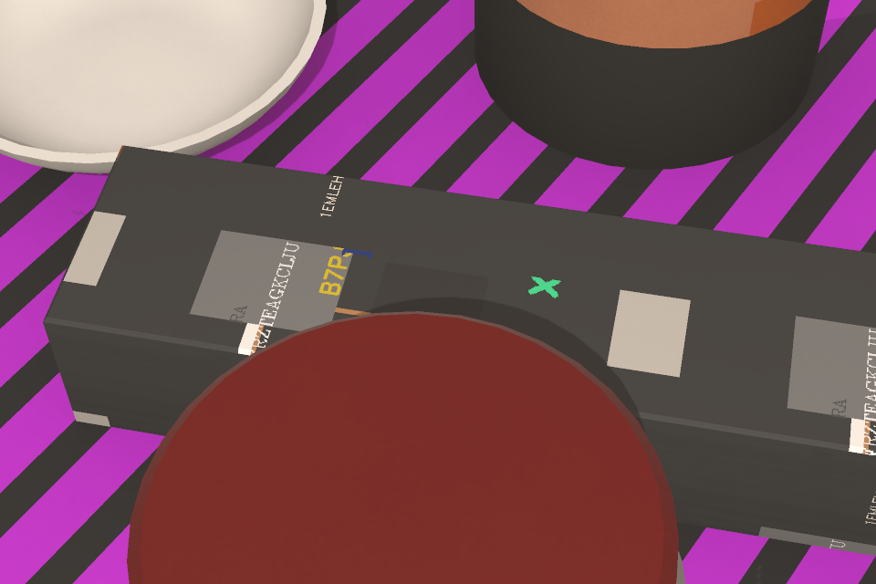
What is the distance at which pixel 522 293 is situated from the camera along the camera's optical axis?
33.0cm

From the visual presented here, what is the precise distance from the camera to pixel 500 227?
341 millimetres

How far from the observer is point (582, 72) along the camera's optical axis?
1.251ft

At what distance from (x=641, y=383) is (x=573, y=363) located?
9.5 cm

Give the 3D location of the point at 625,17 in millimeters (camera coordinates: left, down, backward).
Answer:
(-41, -61, -364)

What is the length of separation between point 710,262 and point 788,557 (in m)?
0.062

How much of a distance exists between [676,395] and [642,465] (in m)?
0.103

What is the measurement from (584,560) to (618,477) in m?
0.013

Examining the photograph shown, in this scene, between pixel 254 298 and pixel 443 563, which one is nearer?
pixel 443 563

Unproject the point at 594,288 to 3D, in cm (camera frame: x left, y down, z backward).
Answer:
(-3.1, -0.1, -33.1)

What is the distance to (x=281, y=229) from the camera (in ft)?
1.123

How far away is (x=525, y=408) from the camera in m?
0.219

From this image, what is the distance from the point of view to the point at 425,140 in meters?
0.408

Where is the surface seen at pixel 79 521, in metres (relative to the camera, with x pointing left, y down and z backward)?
(0.074, 0.048, -0.342)

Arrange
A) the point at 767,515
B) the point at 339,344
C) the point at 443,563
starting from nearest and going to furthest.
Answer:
1. the point at 443,563
2. the point at 339,344
3. the point at 767,515

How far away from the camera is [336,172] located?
40.2 centimetres

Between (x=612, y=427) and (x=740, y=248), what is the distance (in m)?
0.129

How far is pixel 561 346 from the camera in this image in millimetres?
322

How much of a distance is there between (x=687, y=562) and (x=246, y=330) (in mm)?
100

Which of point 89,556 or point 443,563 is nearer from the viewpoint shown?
point 443,563

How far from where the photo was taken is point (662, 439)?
0.316 m

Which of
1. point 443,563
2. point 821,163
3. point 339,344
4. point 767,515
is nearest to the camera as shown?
point 443,563

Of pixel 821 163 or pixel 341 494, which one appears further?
pixel 821 163
